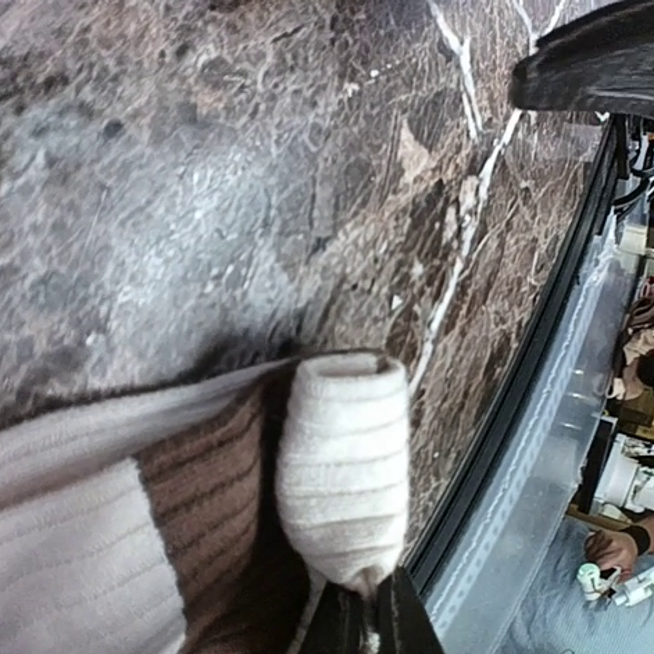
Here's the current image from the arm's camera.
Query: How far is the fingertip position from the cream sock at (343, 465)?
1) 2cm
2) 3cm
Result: 2) 3cm
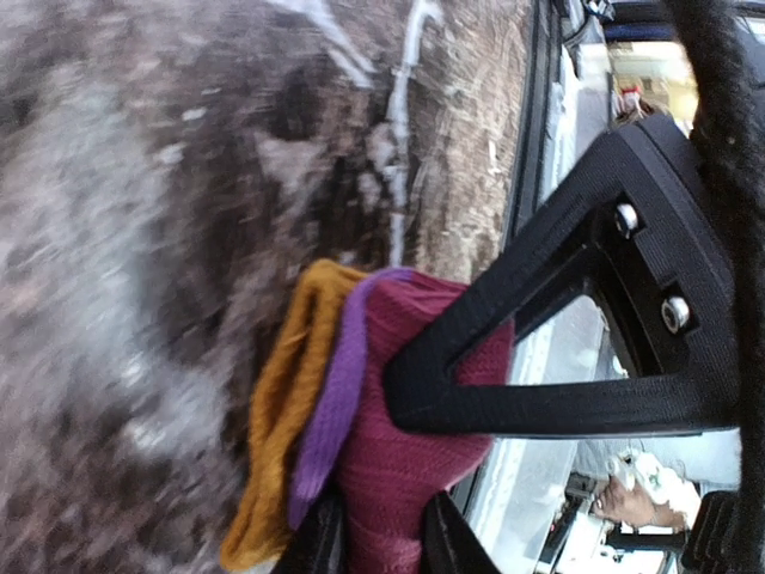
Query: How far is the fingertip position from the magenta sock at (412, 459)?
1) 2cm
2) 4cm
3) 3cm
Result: 1) 2cm
